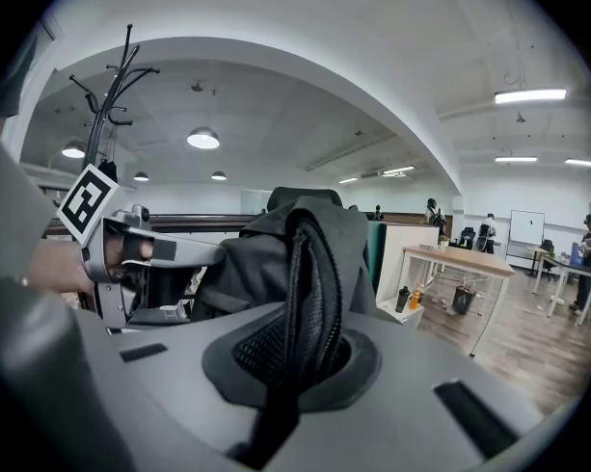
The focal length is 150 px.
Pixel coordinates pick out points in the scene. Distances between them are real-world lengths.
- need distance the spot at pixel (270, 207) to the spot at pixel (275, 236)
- 0.54 metres
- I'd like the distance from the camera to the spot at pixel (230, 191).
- 5.11 metres
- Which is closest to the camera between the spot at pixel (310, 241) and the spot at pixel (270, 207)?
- the spot at pixel (310, 241)
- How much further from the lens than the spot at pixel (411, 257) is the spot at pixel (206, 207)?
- 3.54 metres
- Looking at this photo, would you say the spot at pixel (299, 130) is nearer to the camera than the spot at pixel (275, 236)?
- no
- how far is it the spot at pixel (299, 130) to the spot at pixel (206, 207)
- 4.06 metres
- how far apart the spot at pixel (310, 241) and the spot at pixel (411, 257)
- 1.68 metres
